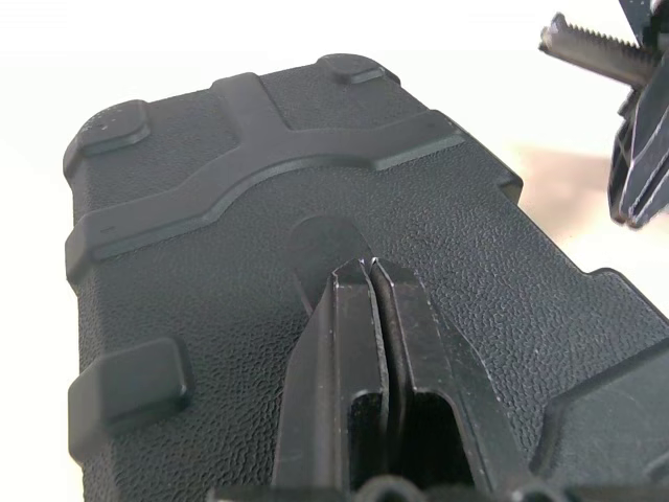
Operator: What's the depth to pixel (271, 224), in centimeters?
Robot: 12.1 cm, roughly.
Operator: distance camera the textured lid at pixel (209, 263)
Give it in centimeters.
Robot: 11.3 cm, roughly.
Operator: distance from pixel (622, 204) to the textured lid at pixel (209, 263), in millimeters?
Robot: 125 mm or so.
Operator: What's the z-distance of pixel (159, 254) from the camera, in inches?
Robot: 4.6 in or so.
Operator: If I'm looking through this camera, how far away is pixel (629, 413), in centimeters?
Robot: 8.5 cm from the camera.
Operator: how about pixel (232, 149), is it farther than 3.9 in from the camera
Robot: Yes.
